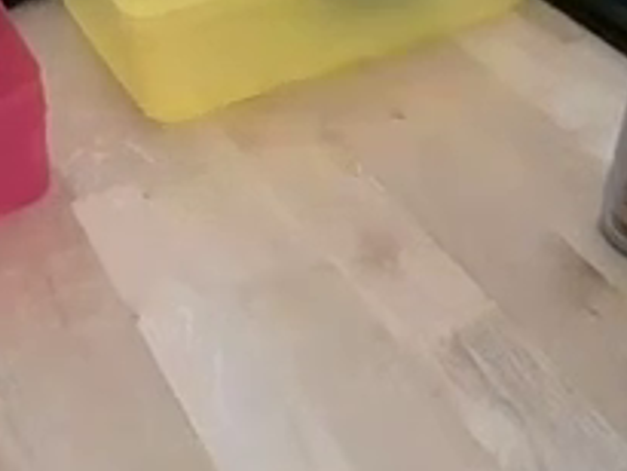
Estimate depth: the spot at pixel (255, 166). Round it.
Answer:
The spot at pixel (255, 166) sits 0.52 meters from the camera.
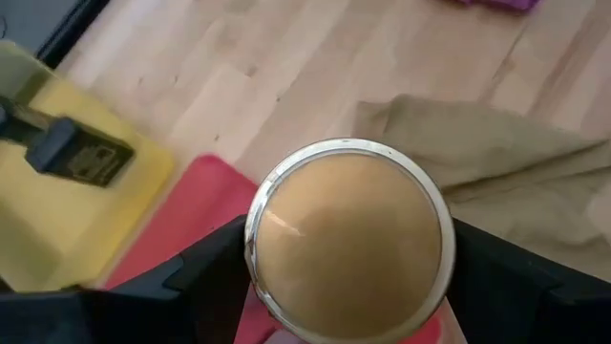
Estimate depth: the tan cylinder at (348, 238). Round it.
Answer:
The tan cylinder at (348, 238) sits 0.08 meters from the camera.
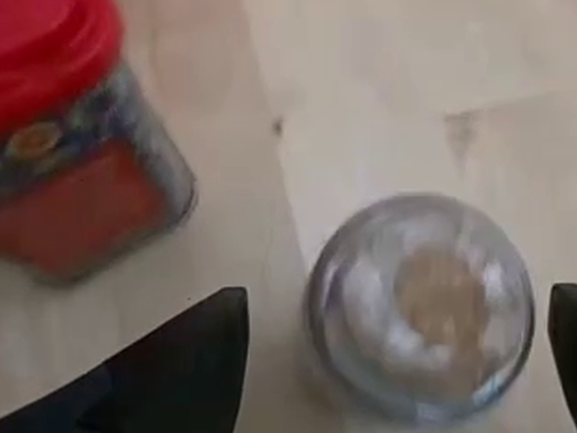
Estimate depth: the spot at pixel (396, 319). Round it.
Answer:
The spot at pixel (396, 319) sits 0.09 meters from the camera.
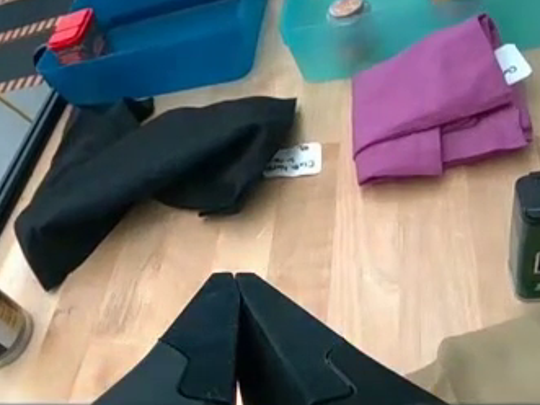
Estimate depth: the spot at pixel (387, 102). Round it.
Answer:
The spot at pixel (387, 102) sits 0.44 meters from the camera.
